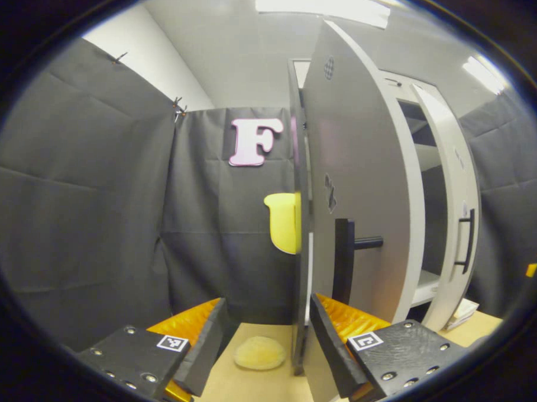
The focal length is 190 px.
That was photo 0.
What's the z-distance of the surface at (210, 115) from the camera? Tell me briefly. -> That's 1.101 meters.
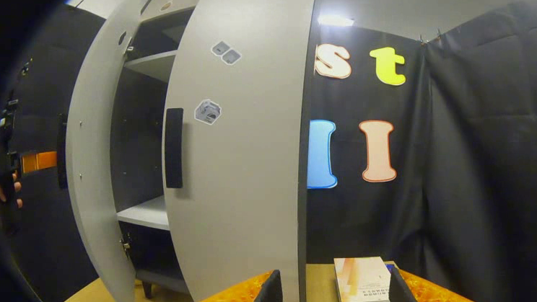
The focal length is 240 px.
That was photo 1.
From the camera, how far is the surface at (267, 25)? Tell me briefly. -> About 0.386 meters.
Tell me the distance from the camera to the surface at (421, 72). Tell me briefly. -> It's roughly 0.948 meters from the lens.
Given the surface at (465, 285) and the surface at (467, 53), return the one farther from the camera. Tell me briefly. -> The surface at (467, 53), it's more distant.
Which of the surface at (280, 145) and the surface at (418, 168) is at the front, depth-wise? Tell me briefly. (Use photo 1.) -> The surface at (280, 145).
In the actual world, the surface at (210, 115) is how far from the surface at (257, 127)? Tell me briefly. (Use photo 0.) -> That's roughly 0.342 meters.
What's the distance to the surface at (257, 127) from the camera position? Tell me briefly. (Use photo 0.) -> Its depth is about 1.092 meters.
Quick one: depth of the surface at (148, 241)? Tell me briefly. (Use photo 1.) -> Close to 0.659 meters.
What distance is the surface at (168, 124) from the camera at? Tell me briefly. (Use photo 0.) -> Its depth is about 0.976 meters.
